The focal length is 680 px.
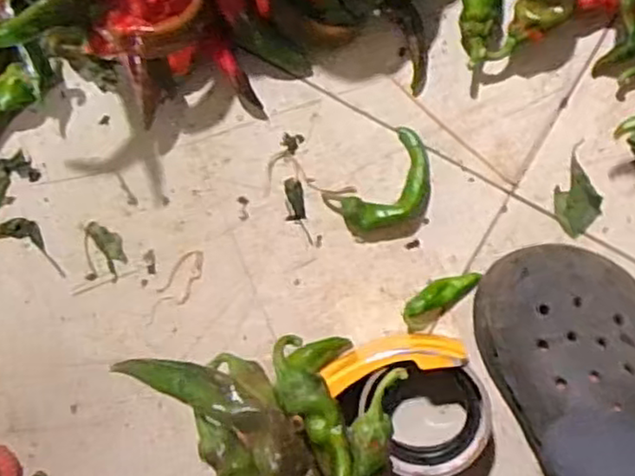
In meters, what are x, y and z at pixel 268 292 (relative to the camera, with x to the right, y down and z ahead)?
(-0.035, 0.039, 0.498)

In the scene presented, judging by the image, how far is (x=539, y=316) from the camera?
0.439 m

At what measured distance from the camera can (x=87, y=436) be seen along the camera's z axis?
20.42 inches

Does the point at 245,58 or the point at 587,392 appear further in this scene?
the point at 245,58

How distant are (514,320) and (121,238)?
282mm

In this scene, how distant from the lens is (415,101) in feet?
1.579

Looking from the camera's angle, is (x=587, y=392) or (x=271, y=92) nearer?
(x=587, y=392)

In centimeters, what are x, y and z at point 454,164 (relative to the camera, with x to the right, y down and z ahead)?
(9.6, -5.1, 48.4)

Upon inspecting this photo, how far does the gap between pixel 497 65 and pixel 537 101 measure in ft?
0.123

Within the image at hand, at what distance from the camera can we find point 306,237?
49.1 cm

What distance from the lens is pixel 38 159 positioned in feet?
1.647

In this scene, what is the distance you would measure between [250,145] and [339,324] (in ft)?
0.474

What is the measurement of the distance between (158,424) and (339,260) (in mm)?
189

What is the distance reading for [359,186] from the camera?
0.488 meters

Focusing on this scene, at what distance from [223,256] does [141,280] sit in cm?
6.3

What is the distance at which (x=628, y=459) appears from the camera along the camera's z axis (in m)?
0.325

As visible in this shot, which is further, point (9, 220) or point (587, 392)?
point (9, 220)

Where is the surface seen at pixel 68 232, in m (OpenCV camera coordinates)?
(-0.185, -0.004, 0.502)

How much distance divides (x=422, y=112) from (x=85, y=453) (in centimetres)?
35.8

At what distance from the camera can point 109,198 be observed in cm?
50.1

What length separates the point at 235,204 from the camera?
1.628ft
